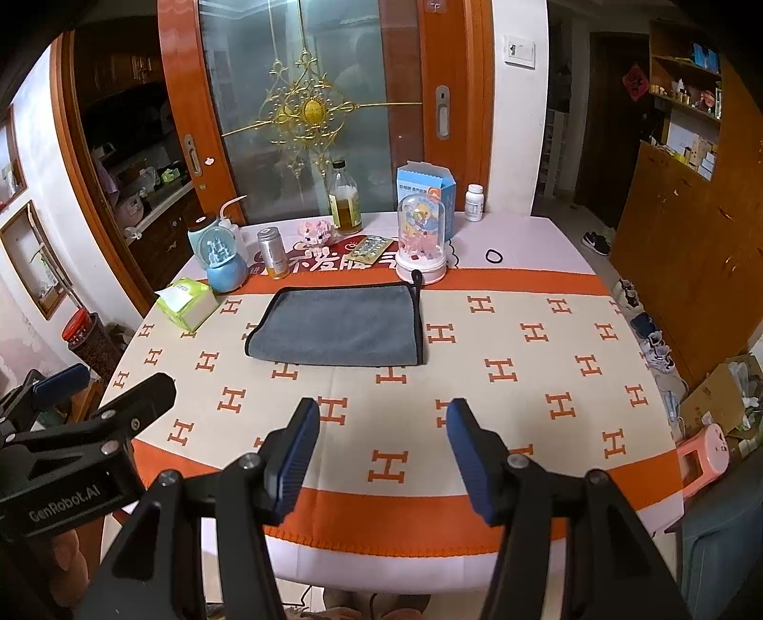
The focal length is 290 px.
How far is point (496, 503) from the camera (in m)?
0.072
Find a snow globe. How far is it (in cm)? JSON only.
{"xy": [419, 211], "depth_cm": 49.0}
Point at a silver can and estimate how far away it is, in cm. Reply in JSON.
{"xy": [271, 244], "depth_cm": 57.3}
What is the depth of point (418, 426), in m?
0.382
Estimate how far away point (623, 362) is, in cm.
40.7
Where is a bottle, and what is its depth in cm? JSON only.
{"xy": [343, 190], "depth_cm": 66.0}
